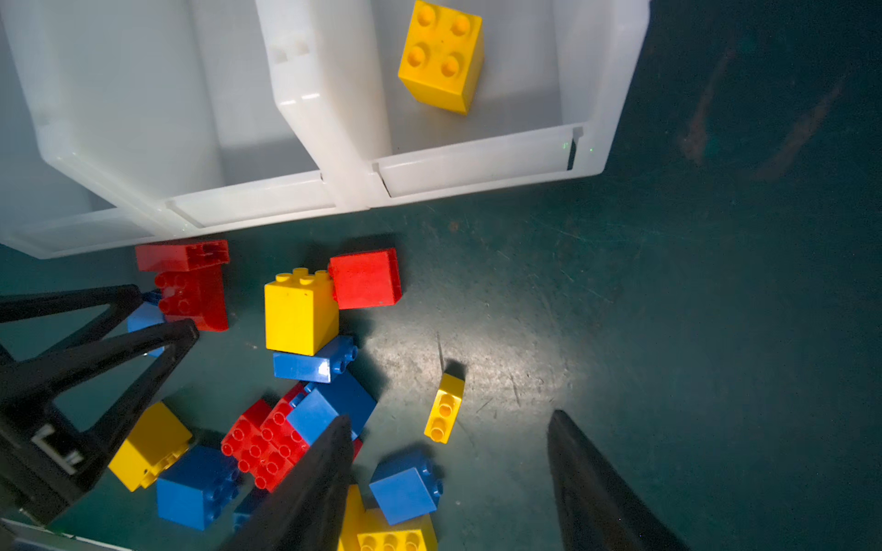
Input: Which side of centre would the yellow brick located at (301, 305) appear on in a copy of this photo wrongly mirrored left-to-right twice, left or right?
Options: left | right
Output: left
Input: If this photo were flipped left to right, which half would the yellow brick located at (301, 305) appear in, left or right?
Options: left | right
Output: right
